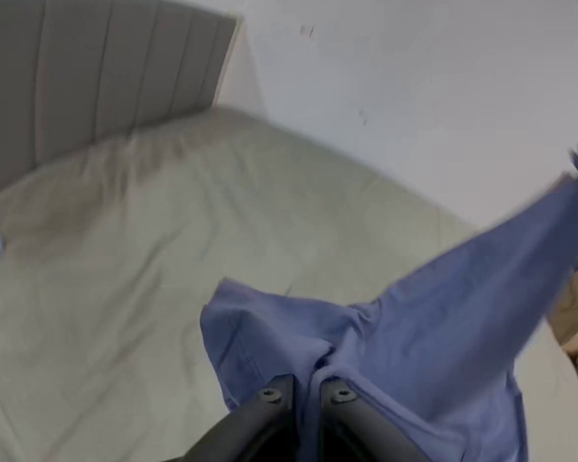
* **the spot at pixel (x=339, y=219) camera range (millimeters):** 624
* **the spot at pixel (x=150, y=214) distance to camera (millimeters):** 423
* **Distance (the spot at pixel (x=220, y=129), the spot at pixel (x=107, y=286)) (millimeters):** 671
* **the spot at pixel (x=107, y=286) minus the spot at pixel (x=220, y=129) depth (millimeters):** -546
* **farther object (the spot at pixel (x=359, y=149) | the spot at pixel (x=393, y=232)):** spot at pixel (x=359, y=149)
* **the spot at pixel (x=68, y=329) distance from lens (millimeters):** 232
